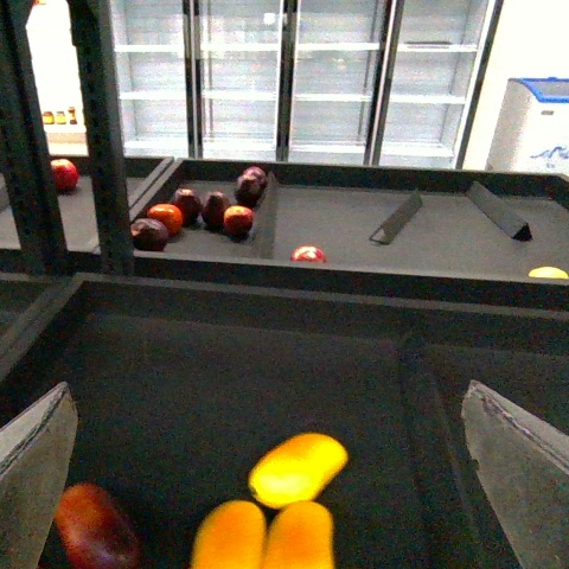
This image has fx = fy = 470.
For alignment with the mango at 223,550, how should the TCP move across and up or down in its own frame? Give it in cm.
It's 0.5 cm to the left and 34.9 cm down in the gripper's frame.
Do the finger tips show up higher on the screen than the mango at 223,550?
Yes.
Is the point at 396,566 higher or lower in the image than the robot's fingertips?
In the image, the point at 396,566 appears lower than the robot's fingertips.
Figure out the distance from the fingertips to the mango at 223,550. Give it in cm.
Estimated at 39.0 cm.
